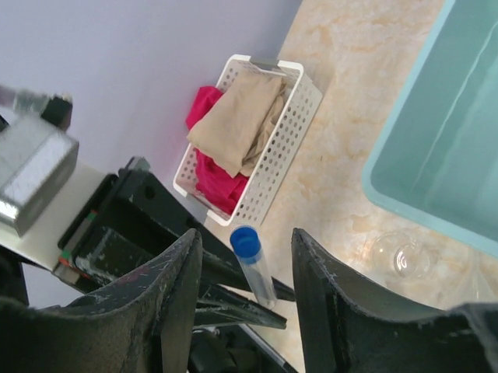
[request] How far must I translate sideways so my jaws align with the teal bin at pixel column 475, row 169? Measure in centimetres. Roughly is fine. Answer in a sentence.
[reply] Taken left-right from the claw, the teal bin is located 28 centimetres right.
[request] how far is the teal bin in front of gripper along the direction its pointing
Measure in centimetres. Roughly is fine. Answer in a sentence.
[reply] Looking down the gripper's axis, the fingertips are behind the teal bin by 21 centimetres.
